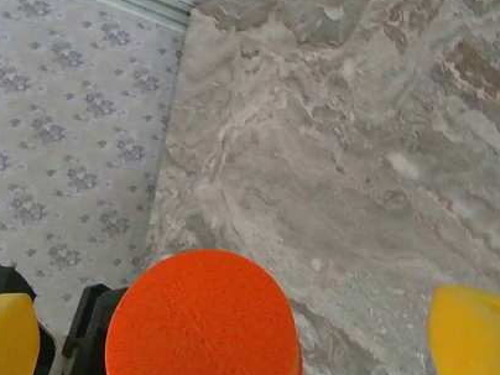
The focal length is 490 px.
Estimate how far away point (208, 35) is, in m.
0.695
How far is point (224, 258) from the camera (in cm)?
13.6
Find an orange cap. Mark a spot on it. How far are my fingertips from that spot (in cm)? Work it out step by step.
Where the fingertips would meet: pixel (232, 313), depth: about 9.3 cm
Orange cap: pixel (202, 347), depth: about 12.3 cm
Forward = object depth - fingertip depth = 12.3 - 9.3 = 3.0 cm
Right of the fingertips: about -0.7 cm
Down from the fingertips: about 2.0 cm
Straight-line distance = sqrt(forward^2 + right^2 + down^2) = sqrt(3.0^2 + (-0.7)^2 + 2.0^2) = 3.7 cm
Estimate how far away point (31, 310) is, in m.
0.093
